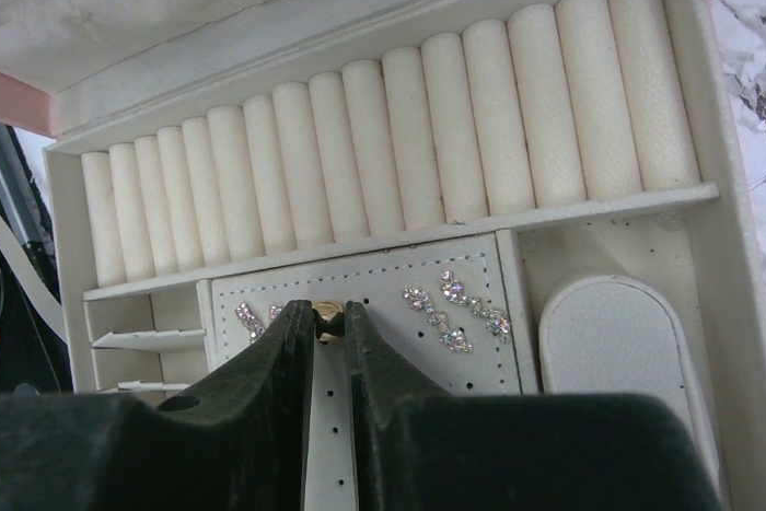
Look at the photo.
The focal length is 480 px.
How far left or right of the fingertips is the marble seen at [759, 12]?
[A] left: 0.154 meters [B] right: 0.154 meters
[B] right: 0.154 meters
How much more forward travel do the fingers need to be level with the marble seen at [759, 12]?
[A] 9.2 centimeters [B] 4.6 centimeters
[A] 9.2 centimeters
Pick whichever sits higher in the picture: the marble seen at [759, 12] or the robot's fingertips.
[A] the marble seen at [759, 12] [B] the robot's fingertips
[A] the marble seen at [759, 12]
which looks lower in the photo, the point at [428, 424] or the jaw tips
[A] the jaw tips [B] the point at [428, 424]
[B] the point at [428, 424]
